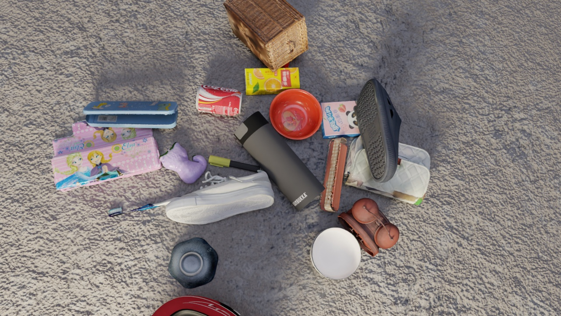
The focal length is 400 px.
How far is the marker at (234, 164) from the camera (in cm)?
95.8
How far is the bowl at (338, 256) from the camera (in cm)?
91.2
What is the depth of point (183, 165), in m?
0.918
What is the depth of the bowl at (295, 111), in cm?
98.7
